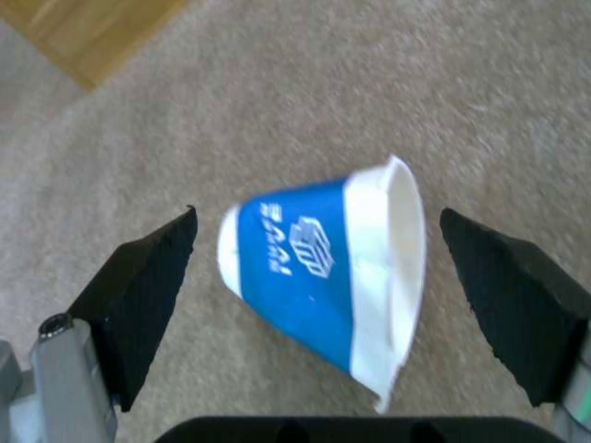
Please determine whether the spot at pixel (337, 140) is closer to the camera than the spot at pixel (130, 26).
yes
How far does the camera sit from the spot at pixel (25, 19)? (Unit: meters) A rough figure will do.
approximately 0.40 meters
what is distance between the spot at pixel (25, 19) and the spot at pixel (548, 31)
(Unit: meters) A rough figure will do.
approximately 0.58 meters
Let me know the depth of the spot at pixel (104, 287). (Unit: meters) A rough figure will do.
approximately 0.08 meters
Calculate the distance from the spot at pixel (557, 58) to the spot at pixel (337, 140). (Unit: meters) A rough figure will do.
approximately 0.17 meters
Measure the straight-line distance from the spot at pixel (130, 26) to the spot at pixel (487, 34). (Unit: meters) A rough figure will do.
approximately 0.45 meters
